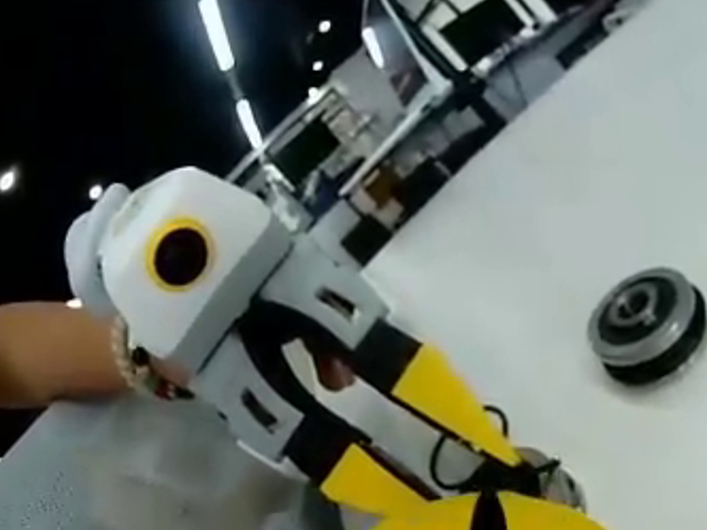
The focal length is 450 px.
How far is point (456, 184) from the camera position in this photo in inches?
23.85

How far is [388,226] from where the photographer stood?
394.2 cm

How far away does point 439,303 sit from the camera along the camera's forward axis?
0.33 m

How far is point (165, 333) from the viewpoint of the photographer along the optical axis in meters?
0.17

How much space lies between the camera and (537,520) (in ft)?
0.26

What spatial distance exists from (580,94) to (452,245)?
0.28 meters

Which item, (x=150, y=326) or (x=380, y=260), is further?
(x=380, y=260)

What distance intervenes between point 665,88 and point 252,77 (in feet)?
15.49

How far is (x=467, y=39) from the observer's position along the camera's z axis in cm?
243.9

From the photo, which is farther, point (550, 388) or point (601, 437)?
point (550, 388)

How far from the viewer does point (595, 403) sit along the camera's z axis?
0.14 metres

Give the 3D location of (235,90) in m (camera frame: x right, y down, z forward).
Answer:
(-1.294, -1.729, 4.270)

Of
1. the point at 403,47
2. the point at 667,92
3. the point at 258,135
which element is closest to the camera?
the point at 667,92

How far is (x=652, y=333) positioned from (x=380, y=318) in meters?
0.09

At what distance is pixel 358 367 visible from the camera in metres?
0.15

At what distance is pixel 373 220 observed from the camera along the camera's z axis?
3.91m

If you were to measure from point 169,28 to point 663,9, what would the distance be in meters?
3.21

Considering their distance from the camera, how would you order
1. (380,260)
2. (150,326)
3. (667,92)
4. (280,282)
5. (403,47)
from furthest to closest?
1. (403,47)
2. (380,260)
3. (667,92)
4. (280,282)
5. (150,326)

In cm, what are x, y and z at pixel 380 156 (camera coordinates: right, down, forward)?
(3.9, -17.6, 72.0)

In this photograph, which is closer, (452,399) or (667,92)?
(452,399)

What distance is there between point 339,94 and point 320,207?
2001 mm

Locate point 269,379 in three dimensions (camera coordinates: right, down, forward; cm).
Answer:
(-3.5, 4.5, 17.5)

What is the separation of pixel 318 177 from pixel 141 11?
2164mm
